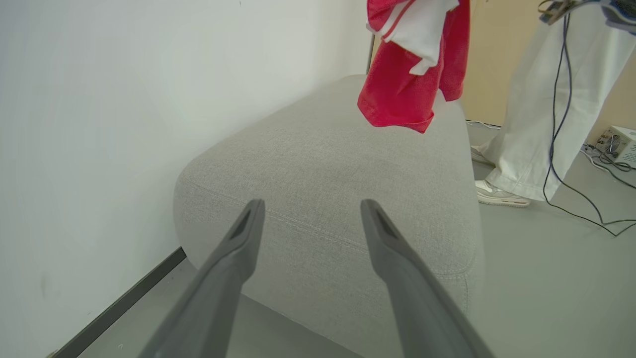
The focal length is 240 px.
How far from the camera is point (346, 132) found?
51.6 centimetres

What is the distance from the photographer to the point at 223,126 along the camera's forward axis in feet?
2.129

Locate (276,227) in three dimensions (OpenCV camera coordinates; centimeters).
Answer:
(-6.4, 5.8, 35.8)

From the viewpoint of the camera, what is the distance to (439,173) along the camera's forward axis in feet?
1.410

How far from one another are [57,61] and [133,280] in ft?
1.510

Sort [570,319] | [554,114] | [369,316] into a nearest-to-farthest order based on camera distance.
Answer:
[369,316]
[570,319]
[554,114]

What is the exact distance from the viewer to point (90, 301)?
0.459 m

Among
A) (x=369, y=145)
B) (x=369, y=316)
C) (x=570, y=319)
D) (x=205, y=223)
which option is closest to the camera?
(x=369, y=316)

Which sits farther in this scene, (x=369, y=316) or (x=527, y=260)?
(x=527, y=260)

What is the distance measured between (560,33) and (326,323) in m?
0.944

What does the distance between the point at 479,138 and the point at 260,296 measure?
1.487 meters

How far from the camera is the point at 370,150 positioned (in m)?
0.463

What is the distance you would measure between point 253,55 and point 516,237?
1.014 meters

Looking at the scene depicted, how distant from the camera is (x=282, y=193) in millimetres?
375

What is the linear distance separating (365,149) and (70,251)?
1.848ft

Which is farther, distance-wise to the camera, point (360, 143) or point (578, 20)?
point (578, 20)

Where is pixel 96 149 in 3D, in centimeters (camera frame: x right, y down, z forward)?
(-37.9, -6.6, 39.2)

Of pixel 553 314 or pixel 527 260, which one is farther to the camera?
pixel 527 260

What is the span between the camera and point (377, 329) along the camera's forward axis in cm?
33.8

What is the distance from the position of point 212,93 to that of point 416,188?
1.678 feet

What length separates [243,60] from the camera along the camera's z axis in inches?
24.91

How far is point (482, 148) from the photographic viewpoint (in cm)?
108.7

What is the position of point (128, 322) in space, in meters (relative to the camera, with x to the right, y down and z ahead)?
(-0.420, 0.295, 0.506)
